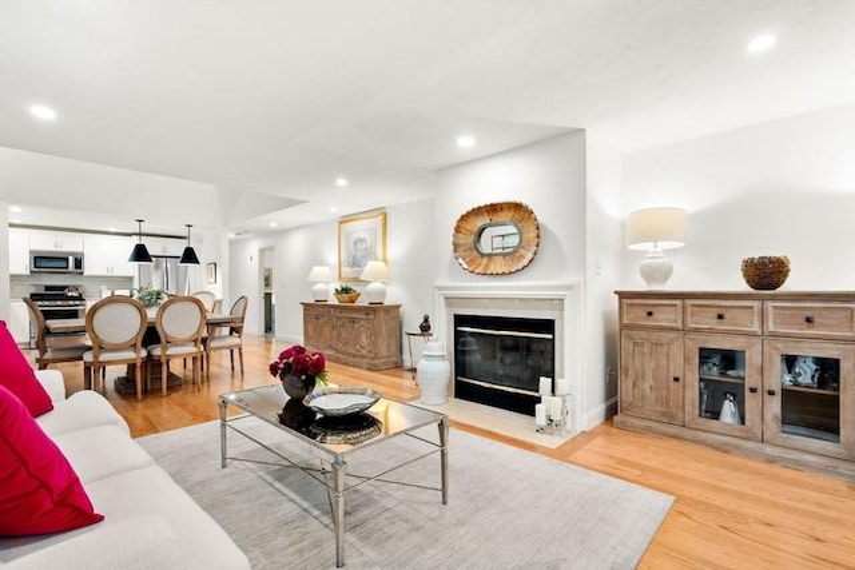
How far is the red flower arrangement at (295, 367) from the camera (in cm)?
225.4
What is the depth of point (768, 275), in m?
2.771
